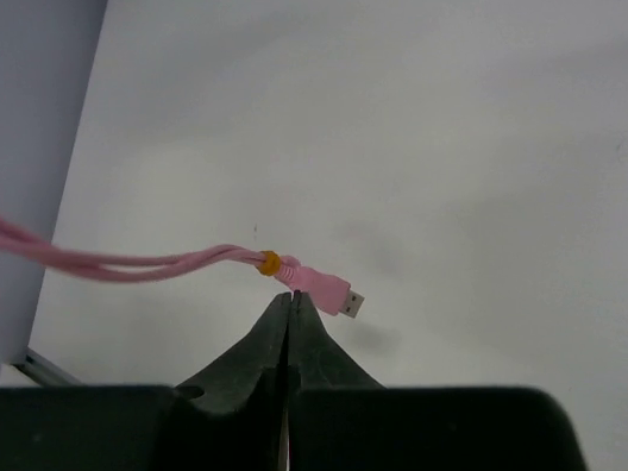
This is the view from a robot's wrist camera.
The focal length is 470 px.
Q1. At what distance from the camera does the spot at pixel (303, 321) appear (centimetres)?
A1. Estimated at 11.4 centimetres.

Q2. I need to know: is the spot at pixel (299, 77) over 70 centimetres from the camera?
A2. no

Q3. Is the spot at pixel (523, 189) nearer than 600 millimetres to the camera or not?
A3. yes

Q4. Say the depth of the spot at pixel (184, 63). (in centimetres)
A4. It's about 51.1 centimetres away.

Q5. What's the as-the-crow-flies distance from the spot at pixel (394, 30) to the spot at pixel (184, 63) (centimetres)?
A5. I'd say 27.1 centimetres.

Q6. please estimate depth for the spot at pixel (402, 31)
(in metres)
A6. I'd estimate 0.325 metres.

